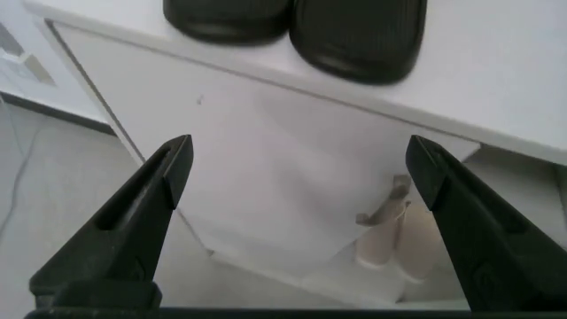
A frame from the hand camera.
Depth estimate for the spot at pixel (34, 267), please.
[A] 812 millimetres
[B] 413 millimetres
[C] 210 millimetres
A
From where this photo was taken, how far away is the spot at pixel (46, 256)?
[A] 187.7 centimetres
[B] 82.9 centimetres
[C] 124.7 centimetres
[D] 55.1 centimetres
B
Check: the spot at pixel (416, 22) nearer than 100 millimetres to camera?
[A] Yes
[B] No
B
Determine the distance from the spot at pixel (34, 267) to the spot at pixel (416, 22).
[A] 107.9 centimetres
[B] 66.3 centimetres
A
